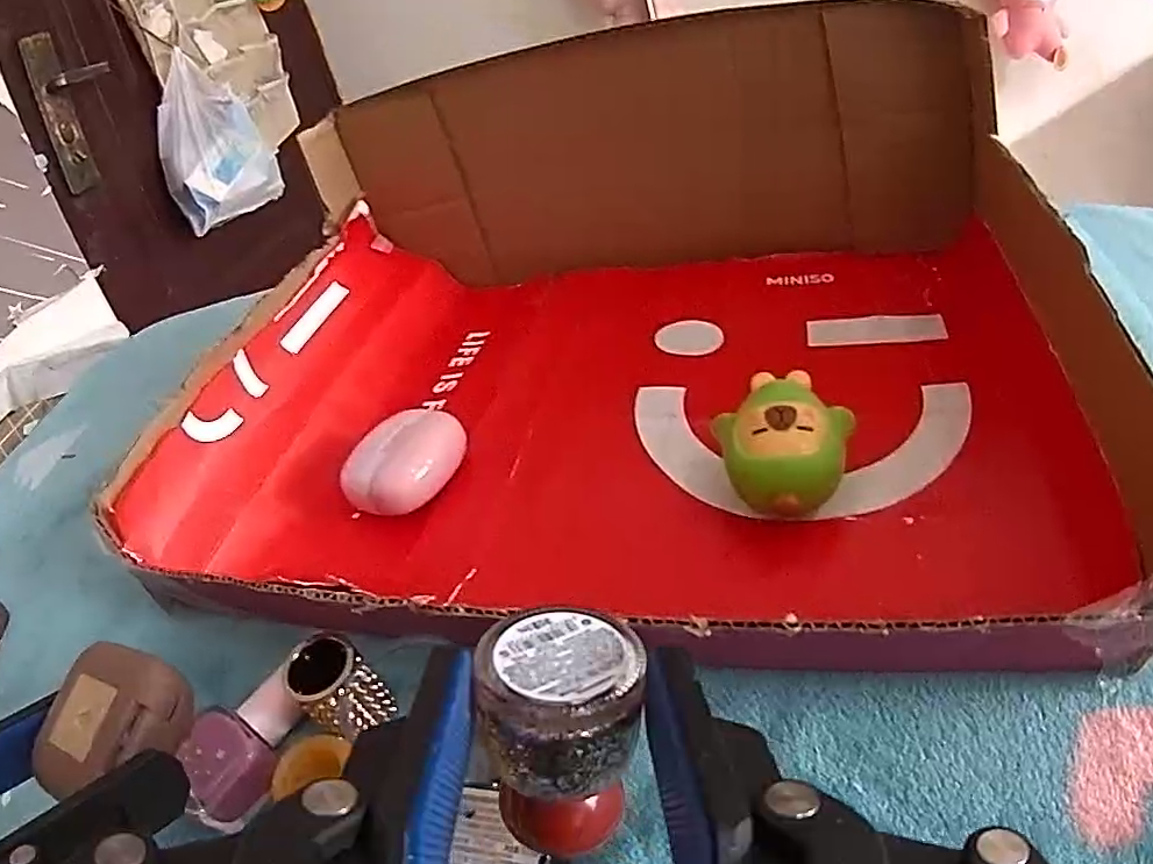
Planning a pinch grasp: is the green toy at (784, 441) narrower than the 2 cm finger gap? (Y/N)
N.
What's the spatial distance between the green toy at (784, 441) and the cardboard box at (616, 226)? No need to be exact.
Estimated: 22 cm.
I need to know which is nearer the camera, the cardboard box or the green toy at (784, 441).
That would be the green toy.
